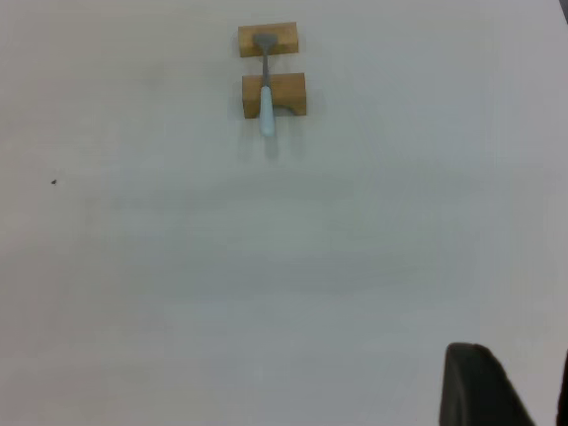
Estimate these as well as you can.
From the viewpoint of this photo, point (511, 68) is 627 mm away.
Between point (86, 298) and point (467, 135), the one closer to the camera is point (86, 298).
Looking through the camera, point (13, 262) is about 516 mm away.
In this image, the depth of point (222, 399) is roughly 459 mm.
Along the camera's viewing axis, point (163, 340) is 482 mm out.
